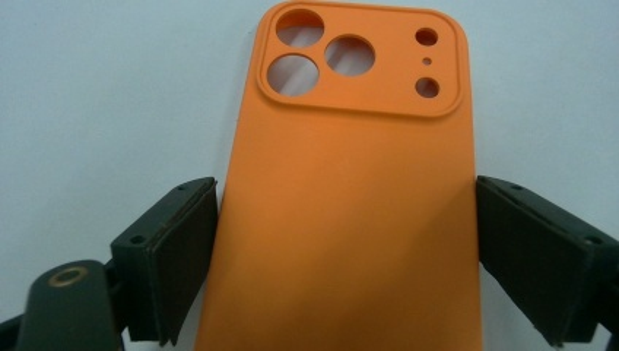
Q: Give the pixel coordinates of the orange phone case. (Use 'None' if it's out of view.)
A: [343, 212]
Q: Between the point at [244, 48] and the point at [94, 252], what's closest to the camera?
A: The point at [94, 252]
